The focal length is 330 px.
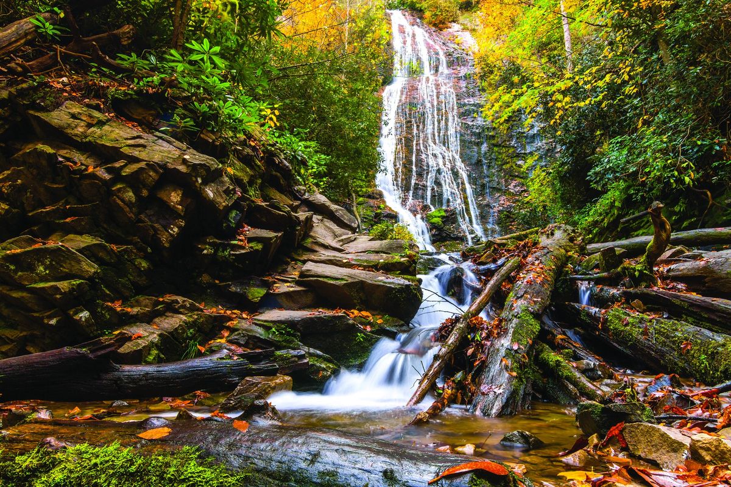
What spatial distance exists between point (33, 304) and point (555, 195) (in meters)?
14.7

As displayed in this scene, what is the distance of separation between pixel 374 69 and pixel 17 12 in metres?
10.5

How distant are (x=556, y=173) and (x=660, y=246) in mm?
8126

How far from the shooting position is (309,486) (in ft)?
4.63

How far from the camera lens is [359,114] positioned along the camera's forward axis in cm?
1286

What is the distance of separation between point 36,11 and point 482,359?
8457mm

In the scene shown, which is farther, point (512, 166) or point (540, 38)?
point (512, 166)

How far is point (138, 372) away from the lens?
3.41 m

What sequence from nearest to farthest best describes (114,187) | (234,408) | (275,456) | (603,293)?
(275,456) → (234,408) → (114,187) → (603,293)

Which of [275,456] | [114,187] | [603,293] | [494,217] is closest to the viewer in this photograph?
[275,456]

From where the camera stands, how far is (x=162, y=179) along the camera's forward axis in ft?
16.3

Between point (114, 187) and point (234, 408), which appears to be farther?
point (114, 187)

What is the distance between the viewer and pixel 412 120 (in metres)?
21.5

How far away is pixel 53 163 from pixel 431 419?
5.71m

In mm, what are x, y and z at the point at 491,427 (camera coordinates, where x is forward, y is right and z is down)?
(3039, 1152, 1687)

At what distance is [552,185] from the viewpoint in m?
12.8

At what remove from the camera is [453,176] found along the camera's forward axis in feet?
62.5

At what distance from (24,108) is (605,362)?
8.82 m

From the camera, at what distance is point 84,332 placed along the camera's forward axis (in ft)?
12.5

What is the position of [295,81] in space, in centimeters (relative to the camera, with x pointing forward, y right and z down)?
(1145, -243, -560)

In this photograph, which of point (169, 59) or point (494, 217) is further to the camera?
point (494, 217)

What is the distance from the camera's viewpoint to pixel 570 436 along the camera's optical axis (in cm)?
269

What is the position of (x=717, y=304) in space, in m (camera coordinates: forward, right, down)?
(4.03, 4.28, 0.74)
